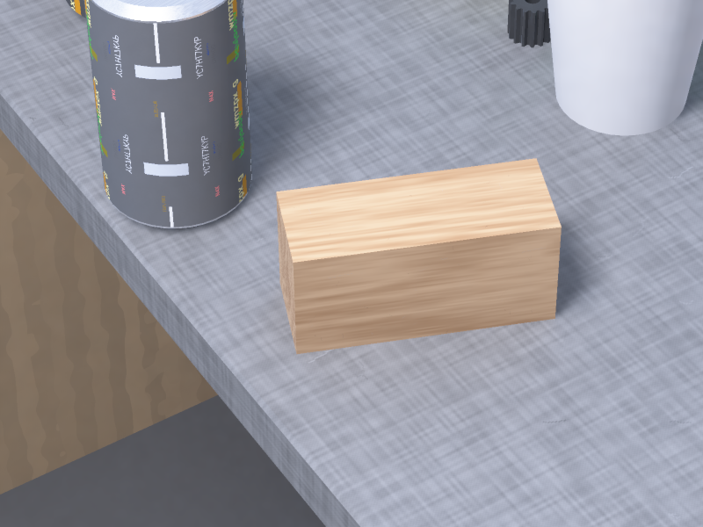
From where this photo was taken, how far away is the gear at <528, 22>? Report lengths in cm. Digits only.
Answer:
113.5
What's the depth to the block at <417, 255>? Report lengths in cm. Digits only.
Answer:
97.0
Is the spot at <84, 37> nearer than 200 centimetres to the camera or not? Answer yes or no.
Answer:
yes
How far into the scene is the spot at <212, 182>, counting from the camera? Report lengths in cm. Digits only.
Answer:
103.5
